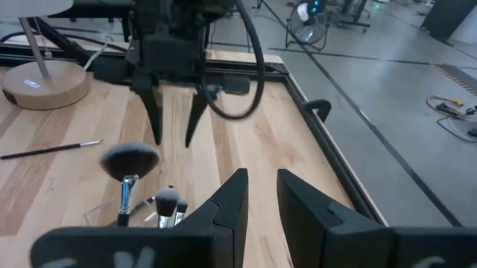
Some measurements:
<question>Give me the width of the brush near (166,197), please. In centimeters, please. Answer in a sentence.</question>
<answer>The width across the brush near (166,197) works out to 2.0 cm.</answer>
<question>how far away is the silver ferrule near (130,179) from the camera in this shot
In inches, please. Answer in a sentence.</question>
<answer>The silver ferrule near (130,179) lies at roughly 10.4 in from the camera.</answer>
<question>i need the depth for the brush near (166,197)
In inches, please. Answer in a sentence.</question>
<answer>Relative to the camera, the brush near (166,197) sits at a depth of 9.8 in.</answer>
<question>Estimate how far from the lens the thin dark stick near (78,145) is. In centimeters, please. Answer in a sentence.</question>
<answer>From the viewpoint of this photo, the thin dark stick near (78,145) is 40.7 cm away.</answer>
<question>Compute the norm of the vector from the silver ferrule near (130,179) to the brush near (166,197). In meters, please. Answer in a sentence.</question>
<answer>A string stretched from the silver ferrule near (130,179) to the brush near (166,197) would measure 0.051 m.</answer>
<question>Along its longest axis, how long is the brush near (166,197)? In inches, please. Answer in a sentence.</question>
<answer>Tip to tip, the brush near (166,197) measures about 1.5 in.</answer>
